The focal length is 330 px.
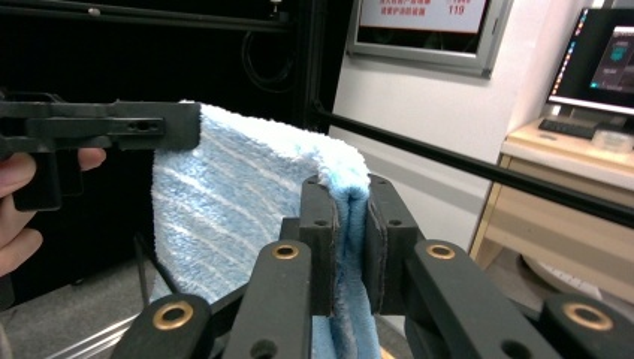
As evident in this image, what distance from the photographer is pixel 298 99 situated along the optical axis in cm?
133.3

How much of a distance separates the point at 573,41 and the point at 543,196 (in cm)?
83.7

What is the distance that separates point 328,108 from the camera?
5.072 ft

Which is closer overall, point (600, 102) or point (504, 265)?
point (600, 102)

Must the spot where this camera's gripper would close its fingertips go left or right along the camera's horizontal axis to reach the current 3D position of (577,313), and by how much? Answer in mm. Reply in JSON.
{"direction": "right", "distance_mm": 34}

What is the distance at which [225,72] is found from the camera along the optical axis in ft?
4.048

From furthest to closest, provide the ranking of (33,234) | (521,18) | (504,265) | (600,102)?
(504,265), (600,102), (521,18), (33,234)

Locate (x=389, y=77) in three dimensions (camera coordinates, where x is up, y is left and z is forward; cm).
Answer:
(42.8, -30.7, 135.9)

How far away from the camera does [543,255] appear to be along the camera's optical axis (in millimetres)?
1159

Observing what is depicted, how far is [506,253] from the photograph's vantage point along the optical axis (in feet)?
5.670

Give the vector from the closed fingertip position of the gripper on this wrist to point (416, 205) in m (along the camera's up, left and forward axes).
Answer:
(-0.110, -0.434, 1.324)

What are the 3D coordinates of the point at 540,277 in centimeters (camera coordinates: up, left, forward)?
(-47.9, -109.3, 157.1)

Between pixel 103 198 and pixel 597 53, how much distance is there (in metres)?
1.897

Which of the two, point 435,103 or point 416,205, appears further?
point 416,205

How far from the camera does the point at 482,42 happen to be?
3.546 ft

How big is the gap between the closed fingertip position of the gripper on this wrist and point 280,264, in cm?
5.1

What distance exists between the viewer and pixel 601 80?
1.219 metres

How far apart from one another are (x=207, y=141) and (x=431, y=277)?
0.145 meters

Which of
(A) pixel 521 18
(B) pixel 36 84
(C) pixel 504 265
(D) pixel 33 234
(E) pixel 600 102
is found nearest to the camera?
(D) pixel 33 234

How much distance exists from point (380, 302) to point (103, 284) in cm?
159.0

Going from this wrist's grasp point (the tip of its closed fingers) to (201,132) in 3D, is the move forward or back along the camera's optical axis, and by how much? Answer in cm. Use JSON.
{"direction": "forward", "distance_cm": 6.3}

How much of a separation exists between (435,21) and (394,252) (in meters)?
1.312

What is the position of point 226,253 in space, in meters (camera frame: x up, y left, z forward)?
(-0.041, 0.050, 0.181)

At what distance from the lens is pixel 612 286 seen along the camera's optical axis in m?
1.041

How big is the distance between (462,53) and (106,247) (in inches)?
59.66

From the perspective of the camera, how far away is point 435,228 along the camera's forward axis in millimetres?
1399

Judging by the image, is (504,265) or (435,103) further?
(504,265)
